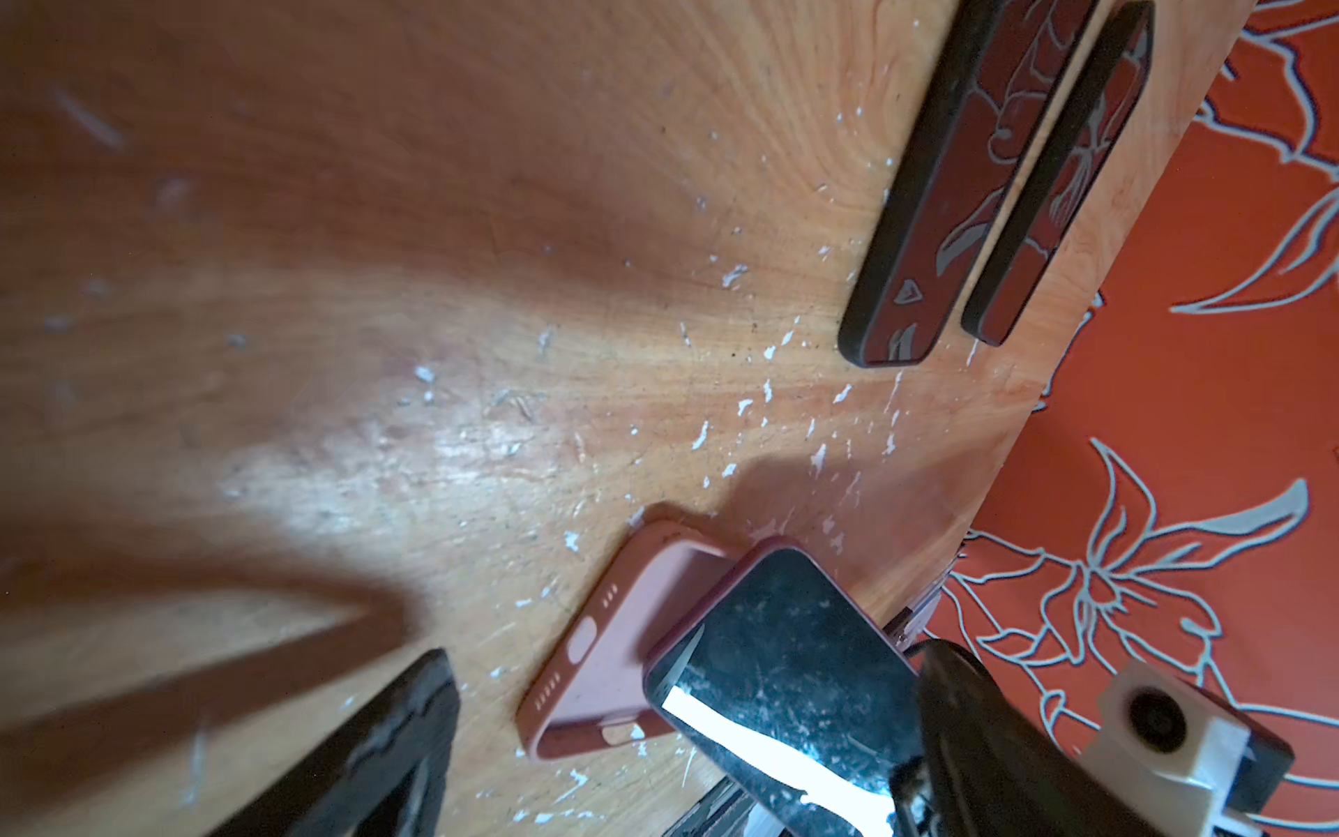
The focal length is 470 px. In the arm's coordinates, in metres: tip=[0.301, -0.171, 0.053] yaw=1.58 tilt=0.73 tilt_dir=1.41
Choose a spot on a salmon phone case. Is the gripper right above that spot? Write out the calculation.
Salmon phone case: pixel (583, 702)
Going straight down, the gripper lands at: (569, 545)
Gap right in the image ≈ -0.005 m (as if seen from straight overhead; perspective puts the point's pixel right of the landing spot)
Gap up in the image ≈ -0.066 m
Image right, in the arm's axes = (cos(yaw), sin(yaw)) = (cos(1.58), sin(1.58)) = (-0.009, 1.000)
Image up, in the arm's axes = (-sin(yaw), cos(yaw)) = (-1.000, -0.009)
Move = gap right × image right + gap up × image up = -0.005 × (-0.009, 1.000) + (-0.066) × (-1.000, -0.009) = (0.066, -0.004) m
New position = tip + move = (0.301, -0.171) + (0.066, -0.004) = (0.367, -0.175) m
Distance to move = √(0.066² + (-0.004)²) = 0.066 m
Lined up (within 0.02 m)? 0.066 ≥ 0.02, so no
